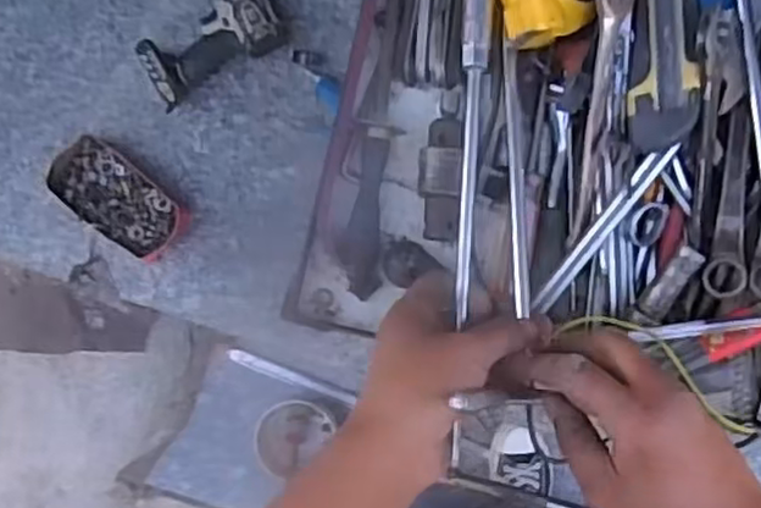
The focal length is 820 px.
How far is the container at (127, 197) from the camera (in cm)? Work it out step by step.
Edge pixels: (59, 152), (177, 242)
Actual span ≈ 21.0 cm
Span in the image = √((177 - 59)² + (242 - 152)²) = 148 px
Depth = focal length · actual span / span in the image = 820 · 21.0 / 148 = 116.4 cm
